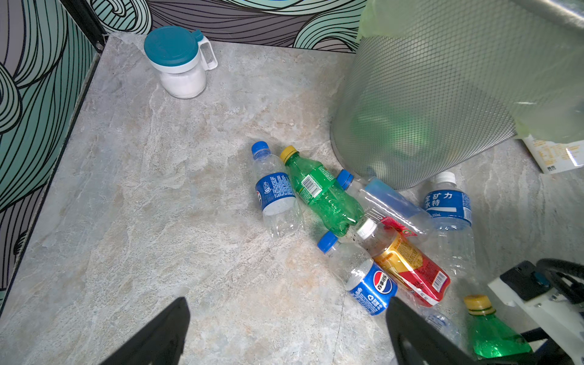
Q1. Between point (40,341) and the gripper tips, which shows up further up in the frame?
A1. In the frame, the gripper tips appear further up.

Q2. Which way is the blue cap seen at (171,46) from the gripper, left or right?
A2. Left.

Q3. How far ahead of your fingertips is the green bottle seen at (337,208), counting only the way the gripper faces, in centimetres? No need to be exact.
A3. The green bottle seen at (337,208) is 20 cm ahead.

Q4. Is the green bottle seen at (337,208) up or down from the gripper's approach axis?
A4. In the tool frame, pointing straight at the green bottle seen at (337,208) requires the gripper to move down.

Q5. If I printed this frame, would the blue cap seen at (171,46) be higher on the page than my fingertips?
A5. Yes.

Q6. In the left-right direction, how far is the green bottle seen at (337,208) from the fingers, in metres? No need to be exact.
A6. My estimate is 0.08 m right.

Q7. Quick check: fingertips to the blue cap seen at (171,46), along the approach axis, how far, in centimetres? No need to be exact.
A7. Approx. 35 cm.

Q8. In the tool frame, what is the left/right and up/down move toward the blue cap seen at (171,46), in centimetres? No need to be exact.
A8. To line the gripper up with the blue cap seen at (171,46) in its own frame, it should move 19 cm left and 13 cm up.

